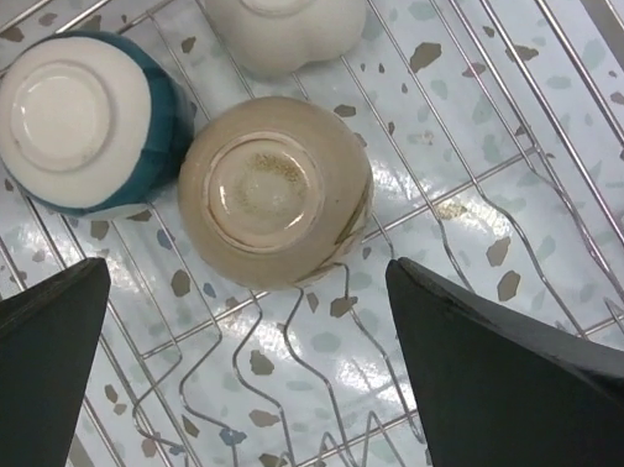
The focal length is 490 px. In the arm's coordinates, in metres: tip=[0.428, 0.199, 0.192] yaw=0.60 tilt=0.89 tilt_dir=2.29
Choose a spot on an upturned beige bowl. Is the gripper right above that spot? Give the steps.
Upturned beige bowl: pixel (273, 190)
Going straight down, the gripper lands at: (273, 247)
Error right in the image: about 0.000 m
Error up in the image: about 0.028 m
Image right, in the arm's axes = (cos(yaw), sin(yaw)) = (cos(0.60), sin(0.60)) = (0.825, 0.565)
Image up, in the arm's axes = (-sin(yaw), cos(yaw)) = (-0.565, 0.825)
Move = error right * image right + error up * image up = 0.000 * (0.825, 0.565) + 0.028 * (-0.565, 0.825) = (-0.016, 0.023) m
New position = tip + move = (0.428, 0.199) + (-0.016, 0.023) = (0.412, 0.222) m
Length of the move = sqrt((-0.016)^2 + 0.023^2) = 0.028 m
Lined up (within 0.02 m)? 0.028 >= 0.02, so no
